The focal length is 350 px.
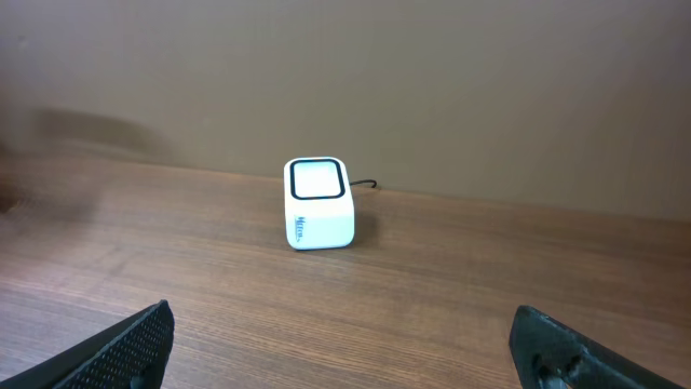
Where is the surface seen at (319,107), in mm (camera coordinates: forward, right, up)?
(615, -41, 151)

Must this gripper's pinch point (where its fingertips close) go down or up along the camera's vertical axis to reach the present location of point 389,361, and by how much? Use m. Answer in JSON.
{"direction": "down", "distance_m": 0.113}

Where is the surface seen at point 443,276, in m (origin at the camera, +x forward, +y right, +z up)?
(0.418, 0.121, -0.098)

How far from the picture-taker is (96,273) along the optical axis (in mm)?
417

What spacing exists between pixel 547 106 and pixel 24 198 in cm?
87.9

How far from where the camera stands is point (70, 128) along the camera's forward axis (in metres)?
0.781

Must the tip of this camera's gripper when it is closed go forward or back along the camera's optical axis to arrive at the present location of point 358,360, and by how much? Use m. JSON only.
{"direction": "forward", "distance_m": 0.214}

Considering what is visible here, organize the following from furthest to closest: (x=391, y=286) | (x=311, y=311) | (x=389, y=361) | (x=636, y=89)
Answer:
(x=636, y=89), (x=391, y=286), (x=311, y=311), (x=389, y=361)

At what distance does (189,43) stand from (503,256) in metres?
0.623

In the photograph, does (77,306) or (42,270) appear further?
(42,270)

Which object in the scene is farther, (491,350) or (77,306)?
(77,306)

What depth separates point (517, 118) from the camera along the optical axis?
54.1 centimetres

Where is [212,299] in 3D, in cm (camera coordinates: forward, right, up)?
(37.7, -14.0, -11.5)

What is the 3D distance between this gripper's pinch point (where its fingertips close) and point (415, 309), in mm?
296

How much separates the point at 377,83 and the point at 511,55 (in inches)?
7.93

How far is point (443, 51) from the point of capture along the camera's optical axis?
0.527 meters

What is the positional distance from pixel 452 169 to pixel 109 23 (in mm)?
685

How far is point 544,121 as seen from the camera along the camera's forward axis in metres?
0.534

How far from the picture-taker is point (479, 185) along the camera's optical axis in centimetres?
60.2

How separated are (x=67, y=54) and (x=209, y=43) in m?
0.332

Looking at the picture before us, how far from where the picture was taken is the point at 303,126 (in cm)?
63.8

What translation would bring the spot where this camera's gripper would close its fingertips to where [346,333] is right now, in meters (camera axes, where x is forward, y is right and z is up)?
(0.243, 0.004, -0.100)

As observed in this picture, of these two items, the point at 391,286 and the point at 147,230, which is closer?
the point at 391,286

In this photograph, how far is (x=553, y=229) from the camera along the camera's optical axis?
1.700 feet

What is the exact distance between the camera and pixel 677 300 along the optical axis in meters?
0.381

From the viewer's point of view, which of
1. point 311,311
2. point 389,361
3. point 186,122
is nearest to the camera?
point 389,361

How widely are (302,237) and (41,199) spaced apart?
1.623 ft
